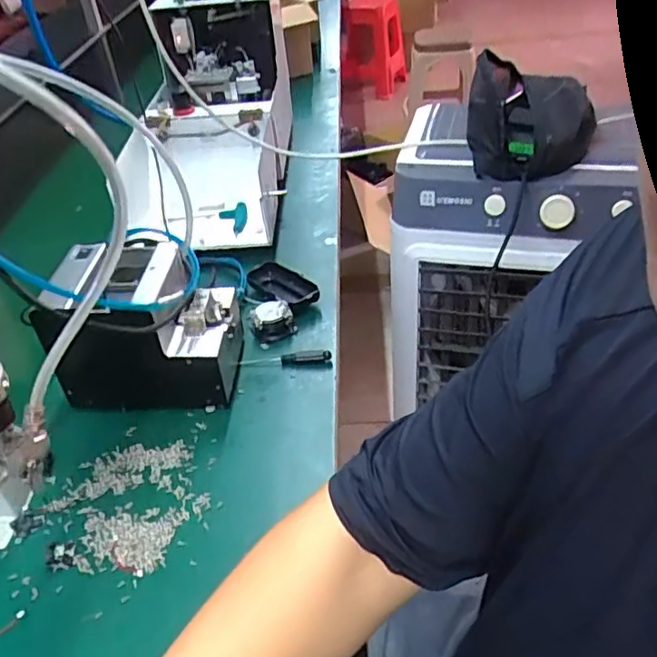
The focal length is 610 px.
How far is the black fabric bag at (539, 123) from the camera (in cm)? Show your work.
Endpoints: (491, 51), (491, 178)
Actual span ≈ 16.7 cm
Span in pixels = 178 − 51 = 127 px
Depth = focal length × actual span / span in pixels = 610 × 16.7 / 127 = 80.2 cm
